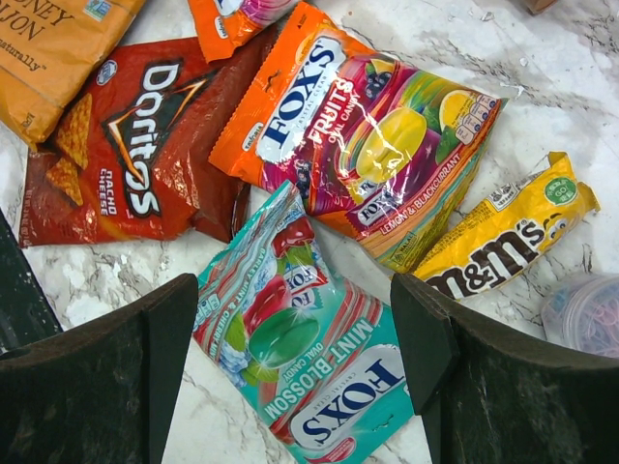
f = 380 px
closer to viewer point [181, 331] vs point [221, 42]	point [181, 331]
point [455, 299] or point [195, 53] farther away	point [195, 53]
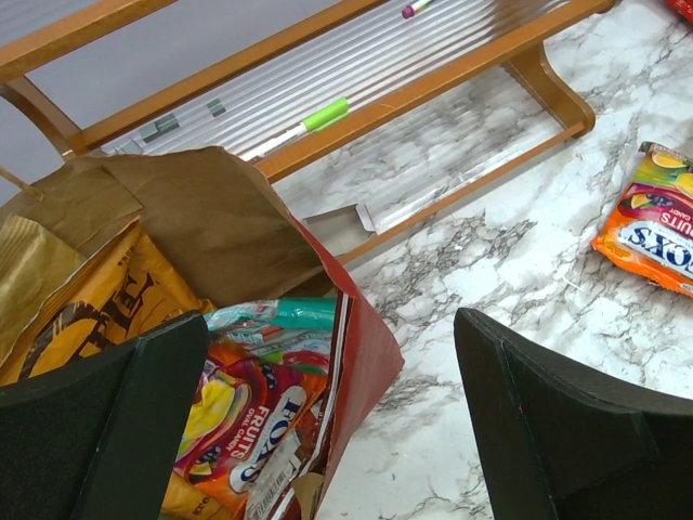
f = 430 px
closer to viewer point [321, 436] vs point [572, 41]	point [321, 436]
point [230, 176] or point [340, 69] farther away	point [340, 69]
